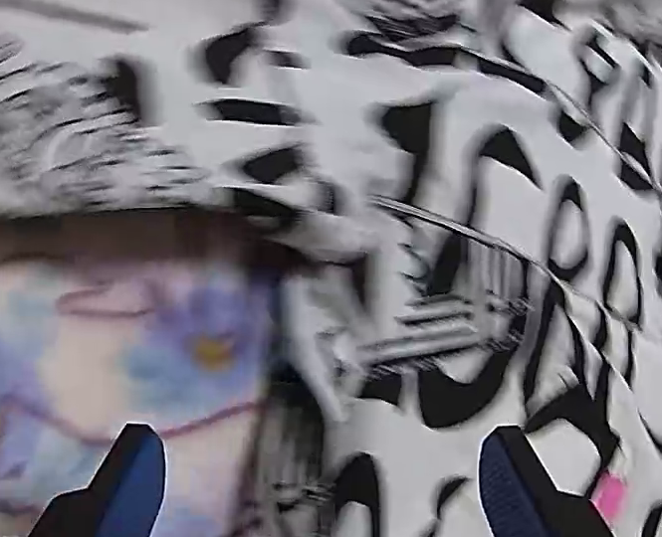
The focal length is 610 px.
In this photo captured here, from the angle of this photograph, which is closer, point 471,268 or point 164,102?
point 164,102

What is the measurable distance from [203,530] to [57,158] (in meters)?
0.131

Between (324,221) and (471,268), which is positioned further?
(471,268)

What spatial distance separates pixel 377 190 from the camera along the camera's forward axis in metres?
0.232

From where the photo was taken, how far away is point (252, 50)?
9.22 inches

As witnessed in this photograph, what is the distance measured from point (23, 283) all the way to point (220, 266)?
7.0 centimetres

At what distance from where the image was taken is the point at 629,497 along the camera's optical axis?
0.258 m

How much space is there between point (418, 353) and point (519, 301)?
0.057m

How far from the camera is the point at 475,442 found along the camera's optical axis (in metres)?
0.241

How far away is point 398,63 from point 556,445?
0.185 meters

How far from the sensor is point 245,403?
21.0 cm

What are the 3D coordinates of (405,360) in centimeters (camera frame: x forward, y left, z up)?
(23.7, -2.9, -3.6)

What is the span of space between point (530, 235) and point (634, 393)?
4.29 inches

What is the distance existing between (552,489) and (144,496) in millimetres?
70

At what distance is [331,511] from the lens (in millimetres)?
201

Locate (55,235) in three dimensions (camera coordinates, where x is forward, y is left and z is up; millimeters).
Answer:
(193, 93, 12)

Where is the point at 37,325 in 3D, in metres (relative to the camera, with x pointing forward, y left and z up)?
(0.183, 0.095, -0.018)

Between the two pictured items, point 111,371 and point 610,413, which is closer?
point 111,371

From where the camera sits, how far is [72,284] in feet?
0.629

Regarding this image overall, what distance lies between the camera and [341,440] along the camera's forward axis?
214 millimetres

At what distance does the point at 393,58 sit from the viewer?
0.860 ft
